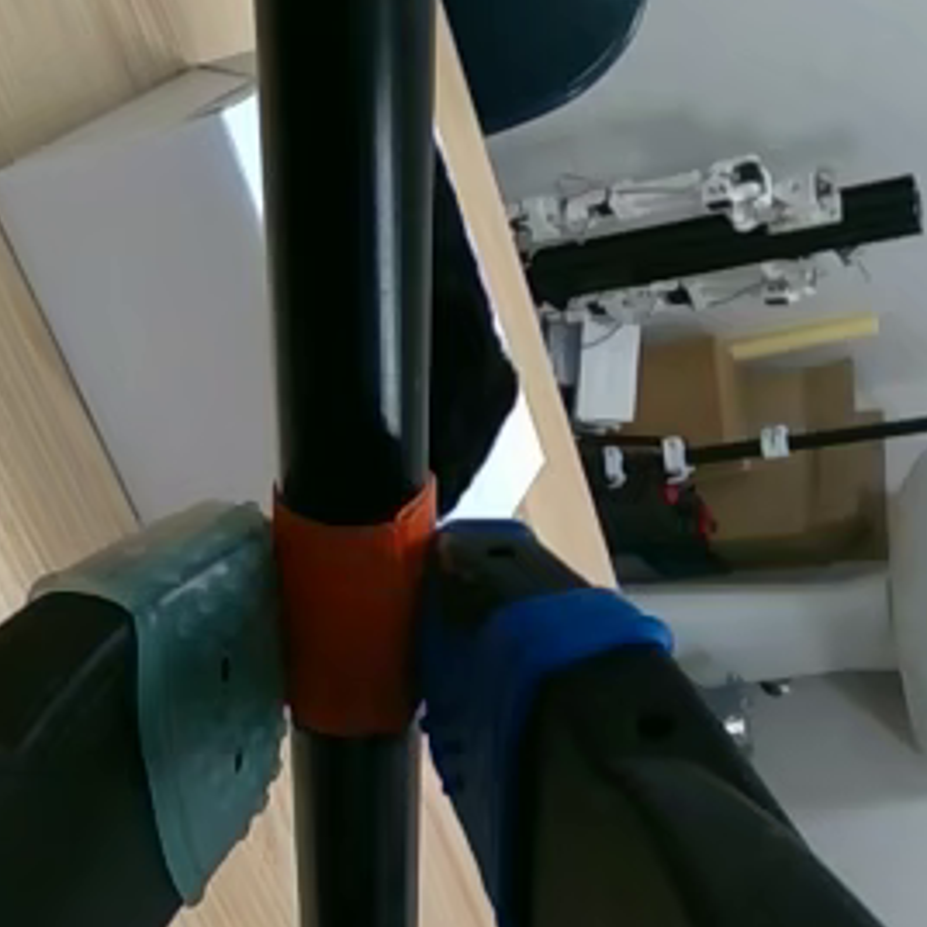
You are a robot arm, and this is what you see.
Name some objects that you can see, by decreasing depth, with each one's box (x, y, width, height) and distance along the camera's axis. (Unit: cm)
- cardboard box: [633, 336, 252, 231]; 246.8 cm
- white plastic object: [571, 322, 72, 103]; 226.7 cm
- white plastic object: [758, 259, 62, 49]; 203.7 cm
- white plastic object: [775, 169, 69, 63]; 179.9 cm

